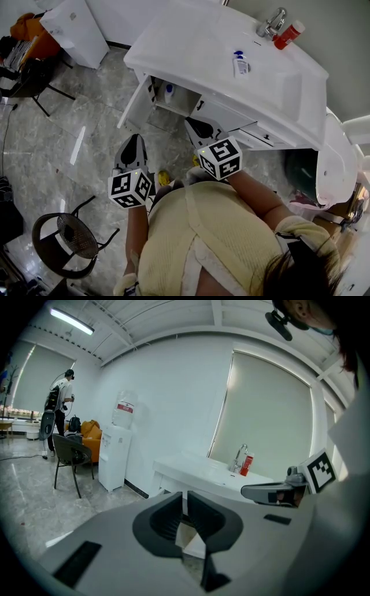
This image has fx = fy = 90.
Question: I'm trying to figure out if the spot at (122, 400) or the spot at (213, 478) is closer to the camera. Which?
Answer: the spot at (213, 478)

Question: I'm trying to figure out if the spot at (236, 493) or the spot at (121, 483) is closer to the camera. Which?
Answer: the spot at (236, 493)

Question: Along the viewing direction, how far away is the spot at (141, 497)?
Answer: 106.1 cm

